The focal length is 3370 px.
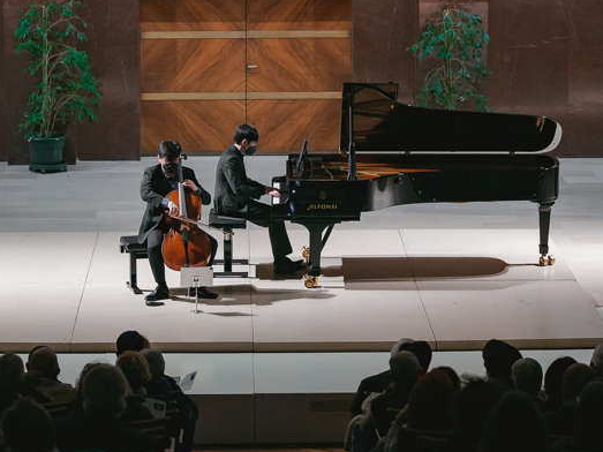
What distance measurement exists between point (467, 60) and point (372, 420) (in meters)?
20.3

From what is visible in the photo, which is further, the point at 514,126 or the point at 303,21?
the point at 303,21

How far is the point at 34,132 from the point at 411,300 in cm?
1319

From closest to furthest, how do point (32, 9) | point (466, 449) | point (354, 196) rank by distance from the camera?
point (466, 449) → point (354, 196) → point (32, 9)

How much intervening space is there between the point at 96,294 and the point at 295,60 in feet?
46.8

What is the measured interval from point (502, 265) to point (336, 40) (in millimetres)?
12392

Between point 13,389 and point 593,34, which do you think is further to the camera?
point 593,34

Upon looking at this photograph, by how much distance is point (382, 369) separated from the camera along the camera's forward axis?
1911 cm

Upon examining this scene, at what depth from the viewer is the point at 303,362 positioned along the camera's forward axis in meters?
19.2

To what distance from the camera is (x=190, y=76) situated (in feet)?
116

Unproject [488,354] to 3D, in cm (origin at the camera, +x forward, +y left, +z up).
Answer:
(1426, -79, -54)

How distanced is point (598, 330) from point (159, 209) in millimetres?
2788

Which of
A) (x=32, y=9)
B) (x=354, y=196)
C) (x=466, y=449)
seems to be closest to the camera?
(x=466, y=449)

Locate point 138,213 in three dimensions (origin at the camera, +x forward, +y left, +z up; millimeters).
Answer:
(28453, 1375, 102)

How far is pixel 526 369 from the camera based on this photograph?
13.2m

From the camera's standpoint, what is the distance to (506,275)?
2262 cm

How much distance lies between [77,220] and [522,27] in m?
8.09

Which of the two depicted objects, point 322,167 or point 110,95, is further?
point 110,95

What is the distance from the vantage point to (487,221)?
90.3ft

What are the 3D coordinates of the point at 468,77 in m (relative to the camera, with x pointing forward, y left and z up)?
(33.95, -1.69, 1.49)

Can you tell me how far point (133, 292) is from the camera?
70.6 ft

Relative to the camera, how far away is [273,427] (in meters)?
17.7

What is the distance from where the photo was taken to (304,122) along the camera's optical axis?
117 feet
